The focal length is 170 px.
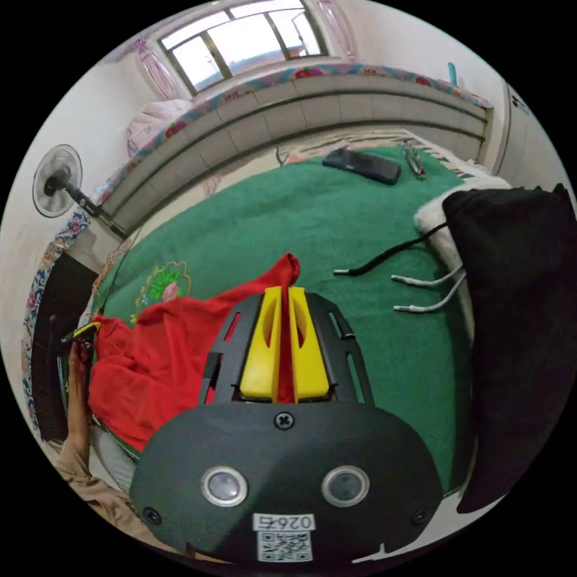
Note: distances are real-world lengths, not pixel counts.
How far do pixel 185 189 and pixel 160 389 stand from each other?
1.376m

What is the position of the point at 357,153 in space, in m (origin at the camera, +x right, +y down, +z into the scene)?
(0.194, -0.396, 0.360)

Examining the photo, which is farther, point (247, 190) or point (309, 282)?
point (247, 190)

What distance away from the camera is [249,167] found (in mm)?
543

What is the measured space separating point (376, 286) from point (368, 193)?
224 mm

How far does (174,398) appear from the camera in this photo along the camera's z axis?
24.8 cm

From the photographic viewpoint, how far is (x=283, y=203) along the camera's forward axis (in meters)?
0.366

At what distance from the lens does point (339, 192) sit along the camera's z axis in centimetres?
33.3

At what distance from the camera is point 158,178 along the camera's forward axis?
88.0 centimetres

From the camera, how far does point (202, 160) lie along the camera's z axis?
2.915 ft

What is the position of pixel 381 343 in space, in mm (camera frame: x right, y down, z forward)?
(125, 70, 203)

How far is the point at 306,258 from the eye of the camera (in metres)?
0.288

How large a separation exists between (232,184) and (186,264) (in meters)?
0.310

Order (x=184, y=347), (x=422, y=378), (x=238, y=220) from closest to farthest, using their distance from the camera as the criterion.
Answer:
(x=422, y=378) < (x=184, y=347) < (x=238, y=220)

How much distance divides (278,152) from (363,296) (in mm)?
664

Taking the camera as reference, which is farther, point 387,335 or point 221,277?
point 221,277

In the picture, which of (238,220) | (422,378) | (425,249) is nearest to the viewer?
(422,378)

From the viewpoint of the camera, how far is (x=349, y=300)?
9.42 inches

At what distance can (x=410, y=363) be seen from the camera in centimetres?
18.0

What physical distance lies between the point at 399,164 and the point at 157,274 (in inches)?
30.71

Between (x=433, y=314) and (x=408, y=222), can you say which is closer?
(x=433, y=314)

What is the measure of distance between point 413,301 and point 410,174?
1.158ft

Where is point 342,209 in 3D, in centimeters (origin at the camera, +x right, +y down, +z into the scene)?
(10.9, -16.9, 30.9)
